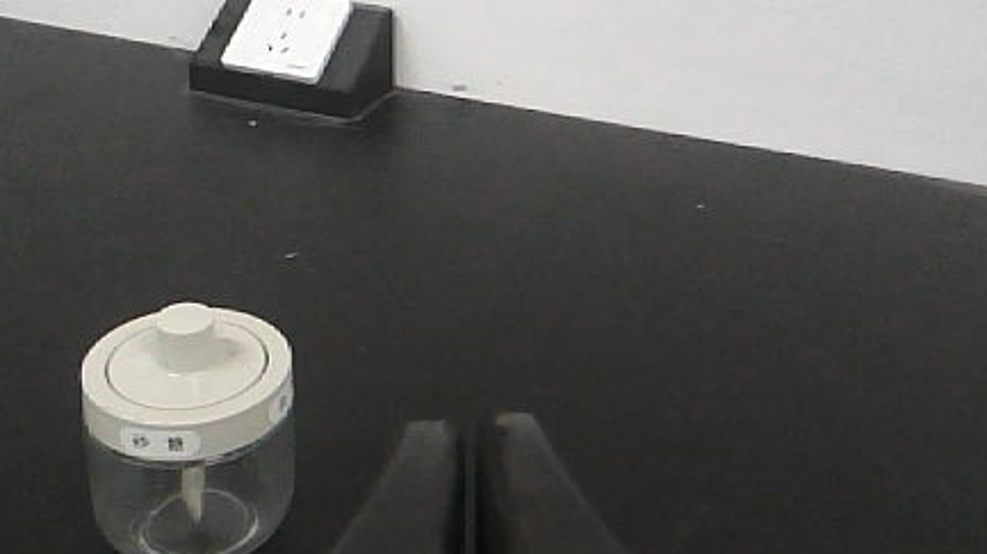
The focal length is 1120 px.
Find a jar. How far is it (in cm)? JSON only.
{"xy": [190, 381], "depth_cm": 42.9}
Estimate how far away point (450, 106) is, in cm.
92.5
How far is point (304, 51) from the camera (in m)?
0.90
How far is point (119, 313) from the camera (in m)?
0.62
